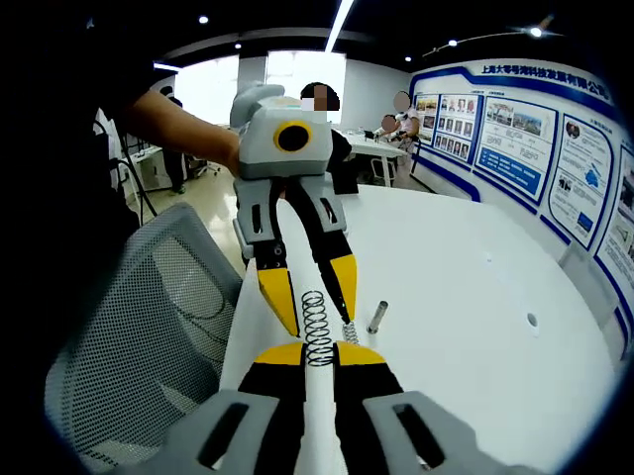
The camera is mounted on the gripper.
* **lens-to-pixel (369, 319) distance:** 28.9 centimetres
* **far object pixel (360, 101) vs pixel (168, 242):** Pixel (360, 101)
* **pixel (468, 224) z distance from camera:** 60.5 centimetres
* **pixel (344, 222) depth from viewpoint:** 16.8 centimetres
